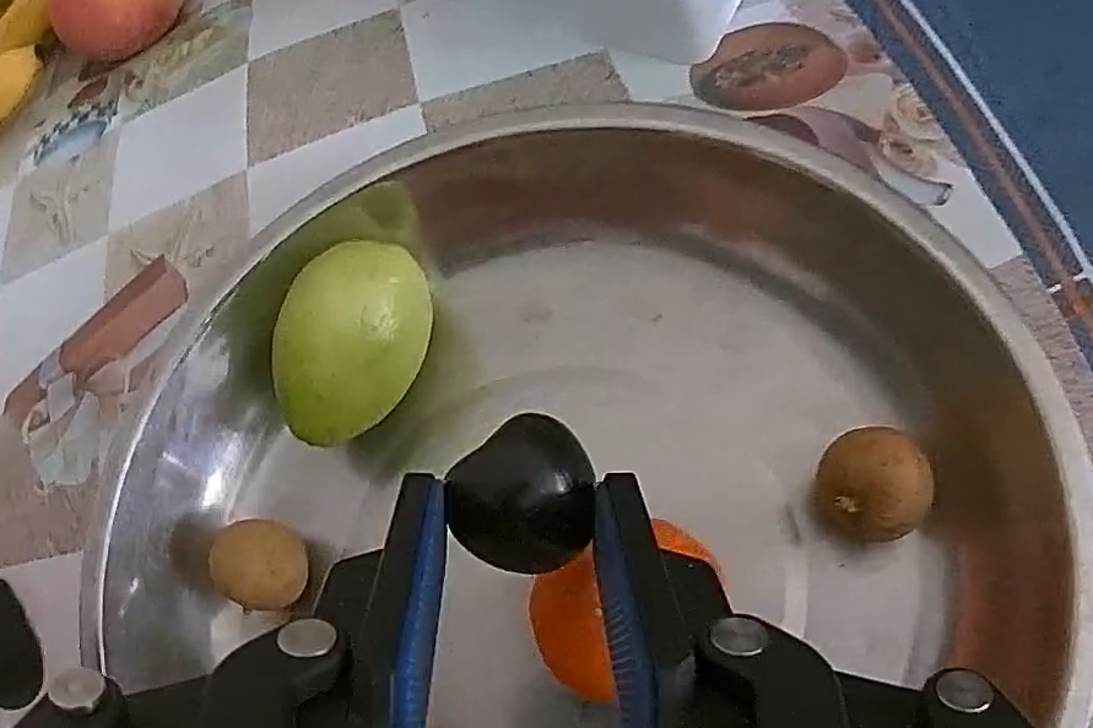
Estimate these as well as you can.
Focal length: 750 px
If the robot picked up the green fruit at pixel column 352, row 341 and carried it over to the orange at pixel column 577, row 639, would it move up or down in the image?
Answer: Down
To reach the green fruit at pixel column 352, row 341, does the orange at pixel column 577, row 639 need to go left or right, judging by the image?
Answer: Left
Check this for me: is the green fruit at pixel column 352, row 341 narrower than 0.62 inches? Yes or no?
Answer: No
